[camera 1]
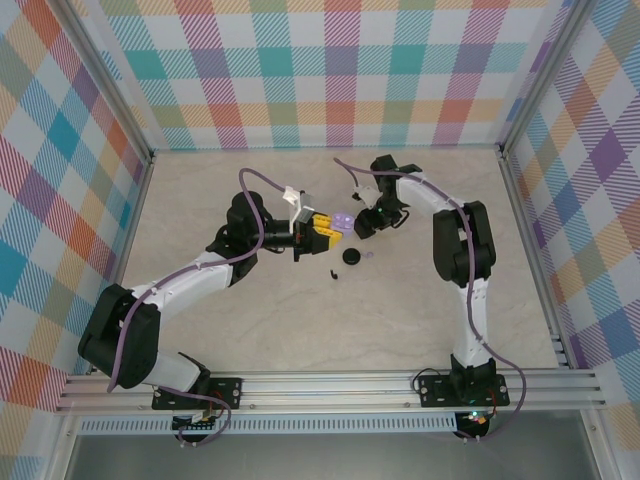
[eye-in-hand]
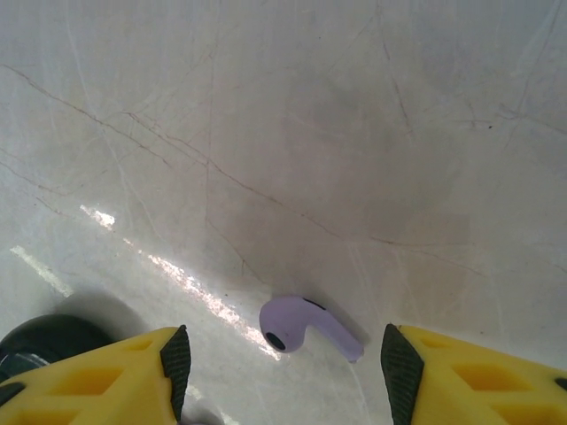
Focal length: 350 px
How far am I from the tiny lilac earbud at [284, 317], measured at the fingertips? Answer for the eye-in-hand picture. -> 13 millimetres
